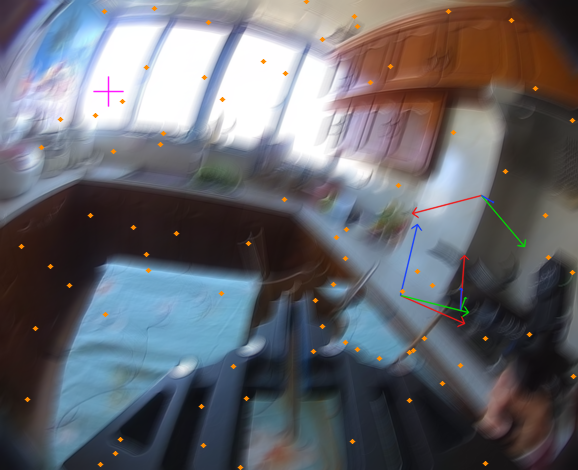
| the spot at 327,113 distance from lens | 1.72 metres |
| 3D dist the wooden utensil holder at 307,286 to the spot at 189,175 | 1.43 metres |
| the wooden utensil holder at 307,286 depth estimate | 0.36 metres |
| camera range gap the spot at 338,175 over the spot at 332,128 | 0.38 metres |
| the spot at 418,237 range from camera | 0.92 metres |
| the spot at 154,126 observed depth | 1.41 metres |
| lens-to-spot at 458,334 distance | 0.50 metres |
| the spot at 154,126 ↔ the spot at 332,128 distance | 1.52 metres |
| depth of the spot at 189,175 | 1.42 metres |
